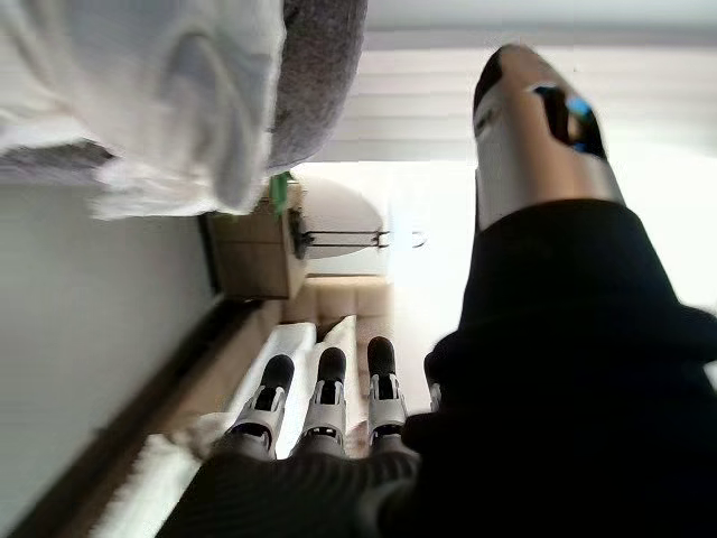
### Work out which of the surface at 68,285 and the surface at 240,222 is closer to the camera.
I'd say the surface at 68,285.

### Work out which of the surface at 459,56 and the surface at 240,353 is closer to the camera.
I'd say the surface at 459,56.

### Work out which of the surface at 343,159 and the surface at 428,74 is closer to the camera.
I'd say the surface at 428,74.

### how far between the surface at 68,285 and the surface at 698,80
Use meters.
Around 2.20 m, point to point.

